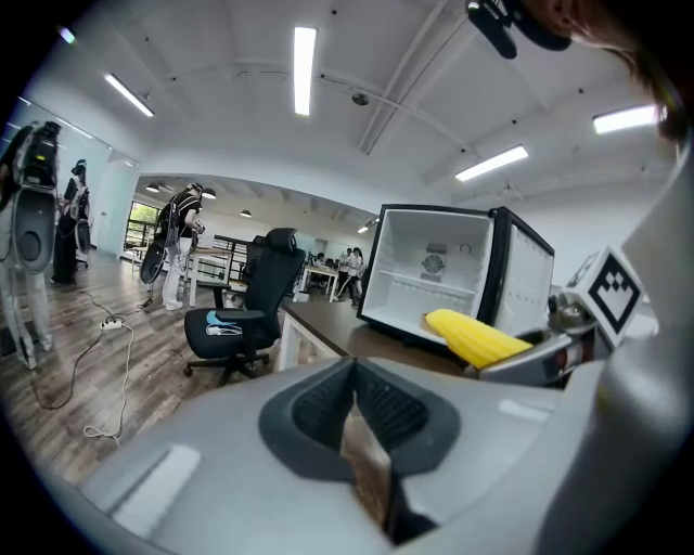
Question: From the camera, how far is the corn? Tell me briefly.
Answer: 14cm from the camera.

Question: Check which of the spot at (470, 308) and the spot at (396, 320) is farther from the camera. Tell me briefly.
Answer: The spot at (396, 320) is the farther one.

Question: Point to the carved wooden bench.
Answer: There isn't a carved wooden bench in this view.

